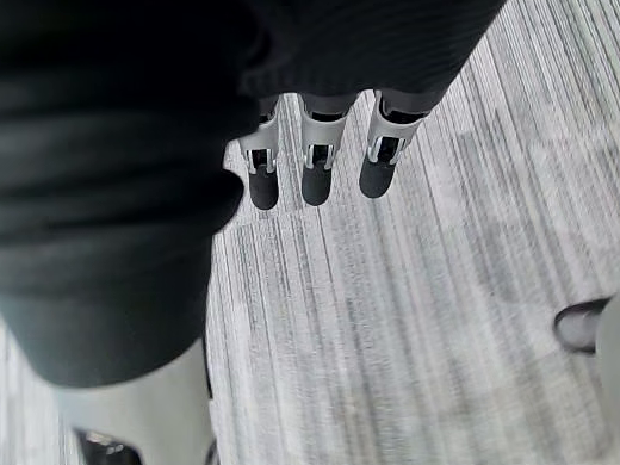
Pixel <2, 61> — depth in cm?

3.4 cm.

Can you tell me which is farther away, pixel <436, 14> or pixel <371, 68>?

Pixel <371, 68>.

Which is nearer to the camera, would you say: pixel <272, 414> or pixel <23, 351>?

Pixel <23, 351>.

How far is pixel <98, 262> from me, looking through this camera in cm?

4.7 cm.

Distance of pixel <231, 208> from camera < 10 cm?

Yes.

